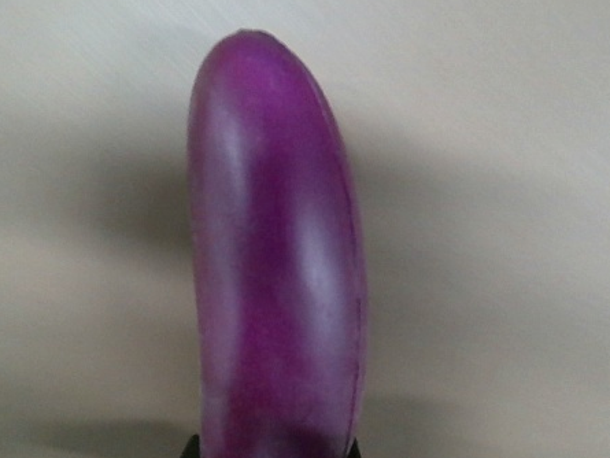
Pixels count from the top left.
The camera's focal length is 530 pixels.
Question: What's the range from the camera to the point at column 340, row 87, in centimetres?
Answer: It's 13.9 cm away.

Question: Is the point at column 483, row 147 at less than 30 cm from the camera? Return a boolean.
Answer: True

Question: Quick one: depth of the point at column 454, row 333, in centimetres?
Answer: It's roughly 16.0 cm from the lens.

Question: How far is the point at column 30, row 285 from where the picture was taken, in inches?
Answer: Looks like 5.7 in.

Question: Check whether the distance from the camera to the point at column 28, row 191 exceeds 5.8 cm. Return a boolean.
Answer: True

